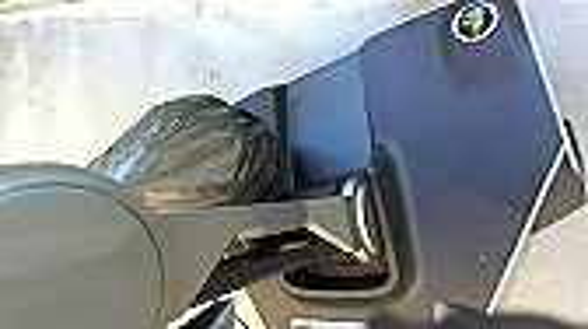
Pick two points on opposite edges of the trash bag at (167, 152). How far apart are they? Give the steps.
Real span ≈ 25.5 cm
Endpoints: (106, 152), (274, 152)
Apparent span = 274 − 106 = 168 px
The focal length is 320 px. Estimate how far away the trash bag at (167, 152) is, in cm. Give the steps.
Depth = focal length × real span / apparent span = 320 × 25.5 / 168 = 48.6 cm
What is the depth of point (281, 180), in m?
0.562
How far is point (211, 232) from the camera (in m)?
0.227
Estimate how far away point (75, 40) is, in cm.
186.4
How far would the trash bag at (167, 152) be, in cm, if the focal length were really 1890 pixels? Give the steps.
Depth = focal length × real span / apparent span = 1890 × 25.5 / 168 = 286.9 cm
